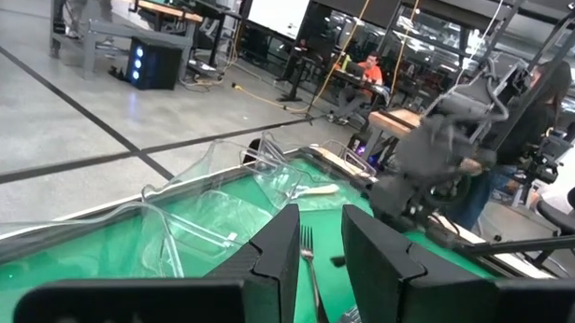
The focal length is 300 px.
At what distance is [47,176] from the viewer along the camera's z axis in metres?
1.614

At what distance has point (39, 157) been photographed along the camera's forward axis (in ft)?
5.671

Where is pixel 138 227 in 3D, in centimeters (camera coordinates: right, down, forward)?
(-21.6, 9.6, 43.9)

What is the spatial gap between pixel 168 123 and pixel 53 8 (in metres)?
1.656

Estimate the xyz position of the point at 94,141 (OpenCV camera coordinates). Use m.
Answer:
(-1.300, -0.135, 2.051)

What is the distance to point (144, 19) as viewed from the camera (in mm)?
3480

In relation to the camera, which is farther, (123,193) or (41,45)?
(41,45)

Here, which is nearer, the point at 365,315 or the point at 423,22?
the point at 365,315

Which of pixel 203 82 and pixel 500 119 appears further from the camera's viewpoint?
pixel 203 82

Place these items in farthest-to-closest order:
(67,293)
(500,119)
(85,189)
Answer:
(85,189)
(500,119)
(67,293)

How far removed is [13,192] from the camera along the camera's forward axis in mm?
1447

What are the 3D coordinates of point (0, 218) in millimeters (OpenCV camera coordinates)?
(-1232, 247, 1305)

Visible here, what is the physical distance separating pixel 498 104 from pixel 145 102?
117.33 inches

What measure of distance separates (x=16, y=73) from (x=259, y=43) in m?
3.681

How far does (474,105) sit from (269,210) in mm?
385

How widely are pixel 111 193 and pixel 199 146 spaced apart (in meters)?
0.909

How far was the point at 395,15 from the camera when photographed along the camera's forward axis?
13.889ft

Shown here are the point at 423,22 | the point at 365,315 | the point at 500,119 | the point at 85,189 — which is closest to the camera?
the point at 365,315

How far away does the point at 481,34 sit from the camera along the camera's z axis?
13.014ft

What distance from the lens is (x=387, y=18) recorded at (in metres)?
4.301

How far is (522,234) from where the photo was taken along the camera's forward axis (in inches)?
123.95

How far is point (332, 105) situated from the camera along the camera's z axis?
193.78 inches

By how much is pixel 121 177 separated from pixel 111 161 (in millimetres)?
191
